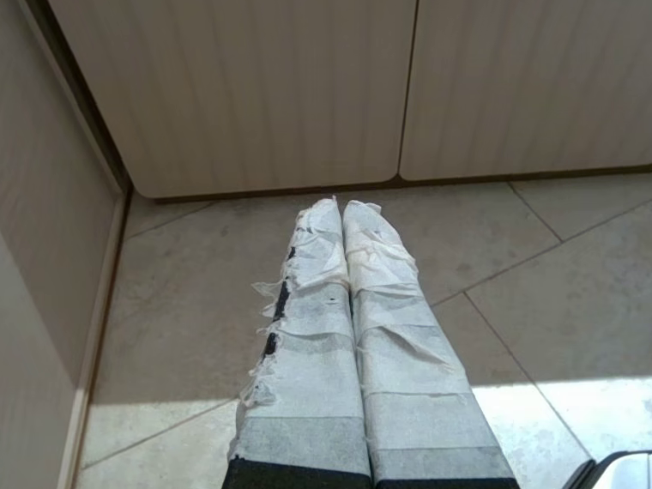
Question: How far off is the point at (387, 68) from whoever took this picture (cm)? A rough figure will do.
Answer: Close to 72 cm.

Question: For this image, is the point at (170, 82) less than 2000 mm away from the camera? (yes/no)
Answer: Yes

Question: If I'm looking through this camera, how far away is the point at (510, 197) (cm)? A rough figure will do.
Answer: It's roughly 94 cm from the lens.

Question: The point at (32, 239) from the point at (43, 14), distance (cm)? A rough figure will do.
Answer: Looks like 28 cm.

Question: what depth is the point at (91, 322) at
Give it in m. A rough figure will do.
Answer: 0.79 m from the camera.

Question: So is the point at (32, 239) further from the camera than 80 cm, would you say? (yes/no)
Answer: No

